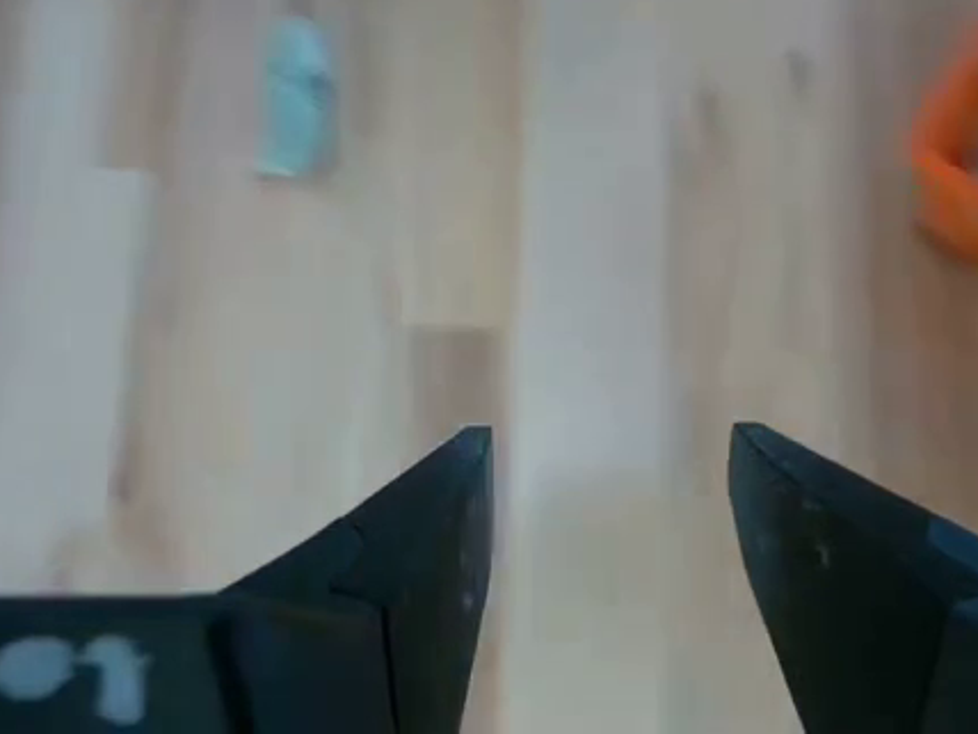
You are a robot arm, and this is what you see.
Q1. Tell me the width of the loose sachet in the real world.
A1. 21 mm.

Q2. From the camera, how far is the loose sachet?
A2. 231 mm.

Q3. How long is the loose sachet?
A3. 53 mm.

